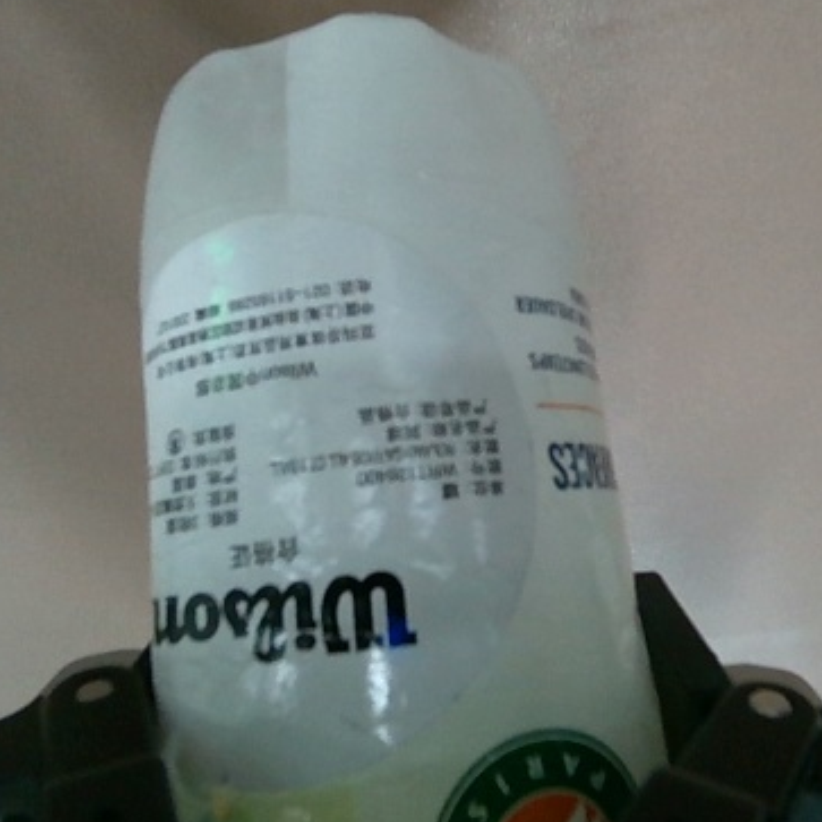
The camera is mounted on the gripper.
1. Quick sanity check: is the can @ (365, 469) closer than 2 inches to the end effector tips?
No.
